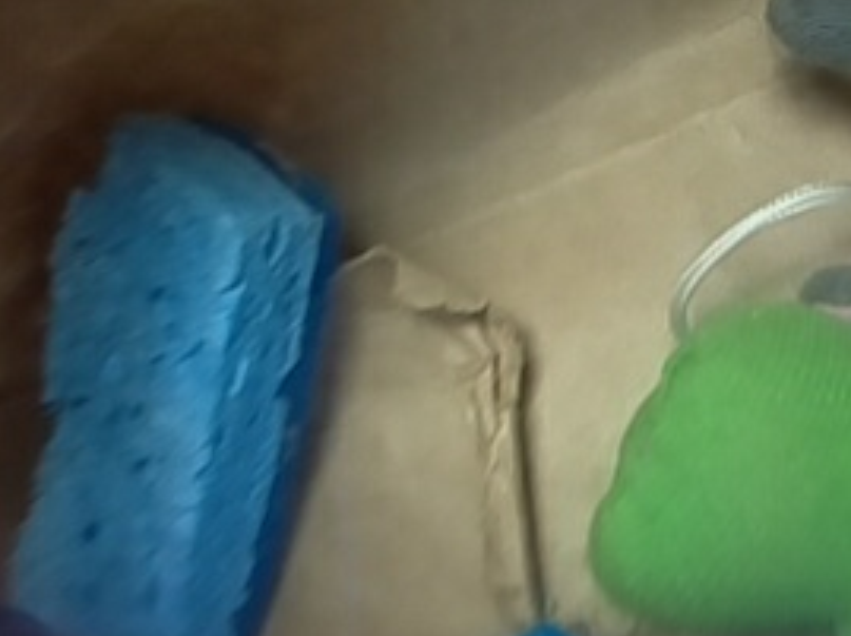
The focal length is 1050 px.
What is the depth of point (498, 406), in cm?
13.9
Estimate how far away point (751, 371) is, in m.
0.108
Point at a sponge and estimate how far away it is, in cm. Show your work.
Pixel: (194, 257)
Endpoints: (46, 400), (303, 441)
Size in pixels = sqrt((303 - 46)^2 + (441 - 400)^2) = 260 px
Actual size: about 3.2 cm
Depth = focal length * actual size / size in pixels = 1050 * 3.2 / 260 = 12.9 cm
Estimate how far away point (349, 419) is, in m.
0.145
